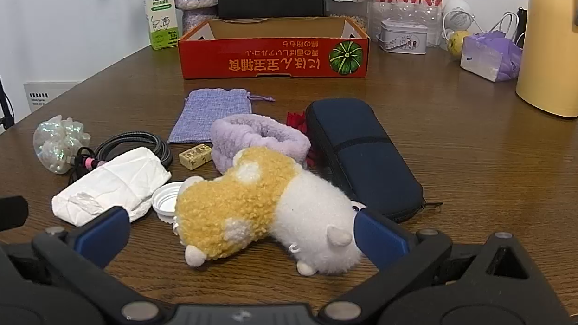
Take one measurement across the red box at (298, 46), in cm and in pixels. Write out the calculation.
Physical size ≈ 32.1 cm
Endpoints: (178, 48), (368, 46)
Apparent size = √((368 - 178)² + (48 - 46)²) = 190 px
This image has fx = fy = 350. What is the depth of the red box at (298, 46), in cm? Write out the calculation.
Distance from the camera = focal length × physical size / apparent size = 350 × 32.1 / 190 = 59.1 cm
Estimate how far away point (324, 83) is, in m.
0.543
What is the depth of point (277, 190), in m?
0.233
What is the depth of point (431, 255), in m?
0.073
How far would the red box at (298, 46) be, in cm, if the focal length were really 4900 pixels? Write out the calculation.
Distance from the camera = focal length × physical size / apparent size = 4900 × 32.1 / 190 = 827.8 cm
